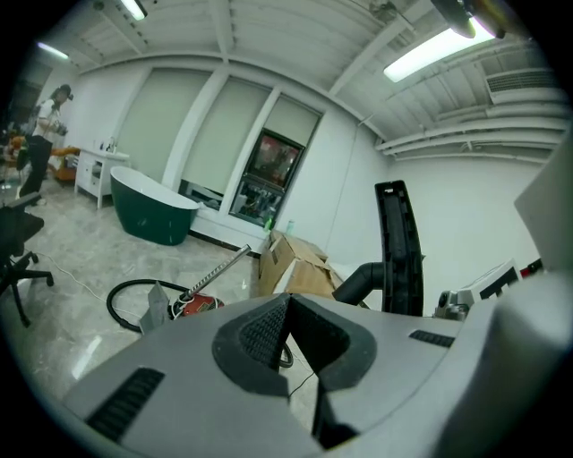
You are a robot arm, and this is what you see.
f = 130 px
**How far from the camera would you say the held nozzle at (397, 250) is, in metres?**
0.129 metres

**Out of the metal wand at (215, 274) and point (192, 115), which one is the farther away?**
point (192, 115)

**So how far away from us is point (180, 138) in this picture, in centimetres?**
135.5 centimetres

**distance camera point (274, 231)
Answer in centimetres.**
180.3 centimetres

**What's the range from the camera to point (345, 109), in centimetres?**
170.8 centimetres

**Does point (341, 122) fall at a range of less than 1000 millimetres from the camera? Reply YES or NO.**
NO

